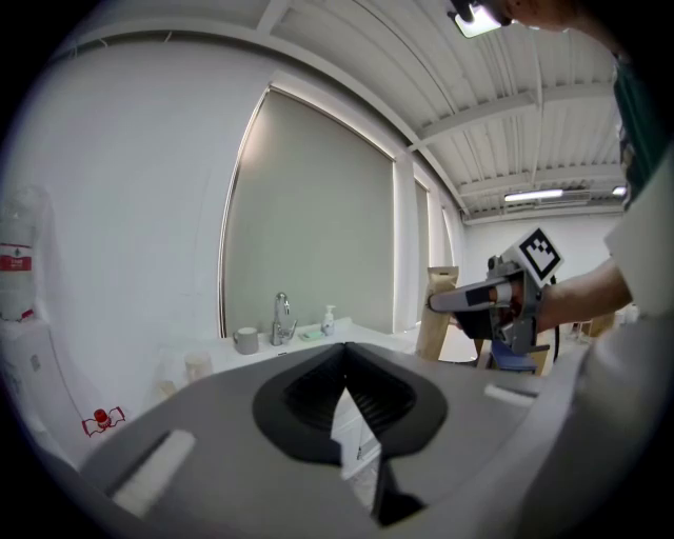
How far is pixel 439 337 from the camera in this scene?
0.622 ft

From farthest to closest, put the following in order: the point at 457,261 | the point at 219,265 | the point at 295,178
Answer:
the point at 457,261, the point at 295,178, the point at 219,265

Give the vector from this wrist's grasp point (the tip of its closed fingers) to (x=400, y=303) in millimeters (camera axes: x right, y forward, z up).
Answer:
(669, 1535, -337)

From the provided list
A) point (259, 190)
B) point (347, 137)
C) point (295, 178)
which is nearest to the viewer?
point (259, 190)

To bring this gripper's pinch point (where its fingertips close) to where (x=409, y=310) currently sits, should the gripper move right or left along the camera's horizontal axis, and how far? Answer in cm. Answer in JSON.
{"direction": "right", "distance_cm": 73.6}

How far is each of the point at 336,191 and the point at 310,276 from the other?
2.349 feet

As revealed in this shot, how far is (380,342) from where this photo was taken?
75.1 cm

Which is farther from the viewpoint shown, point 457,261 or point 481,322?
point 457,261

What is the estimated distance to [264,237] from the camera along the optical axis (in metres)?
0.857

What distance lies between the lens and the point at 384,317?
1561mm

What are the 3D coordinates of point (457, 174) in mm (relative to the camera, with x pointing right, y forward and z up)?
(2250, 2330, 1780)

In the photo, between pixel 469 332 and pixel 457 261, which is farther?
pixel 457 261

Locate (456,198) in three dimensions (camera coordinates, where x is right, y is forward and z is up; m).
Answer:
(2.530, 2.791, 1.498)

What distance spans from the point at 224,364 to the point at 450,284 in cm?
70.3

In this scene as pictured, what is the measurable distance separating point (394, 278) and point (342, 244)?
79.8 cm

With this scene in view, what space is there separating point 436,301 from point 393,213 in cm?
175.0

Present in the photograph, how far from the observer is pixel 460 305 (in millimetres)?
168

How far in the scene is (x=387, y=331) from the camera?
5.213 ft

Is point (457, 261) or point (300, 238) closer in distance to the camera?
point (300, 238)

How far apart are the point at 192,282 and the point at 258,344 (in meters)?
0.380

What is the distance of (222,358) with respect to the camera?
1.585ft

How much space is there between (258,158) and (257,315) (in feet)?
3.132

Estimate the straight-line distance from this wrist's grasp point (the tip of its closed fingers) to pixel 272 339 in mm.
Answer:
704

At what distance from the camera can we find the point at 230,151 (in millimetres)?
583

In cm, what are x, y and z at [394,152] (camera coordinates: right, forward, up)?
(70.2, 168.0, 146.4)

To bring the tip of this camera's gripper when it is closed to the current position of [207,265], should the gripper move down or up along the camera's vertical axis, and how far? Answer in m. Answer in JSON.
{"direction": "up", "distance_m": 0.063}

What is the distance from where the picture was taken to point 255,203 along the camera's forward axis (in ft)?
2.693
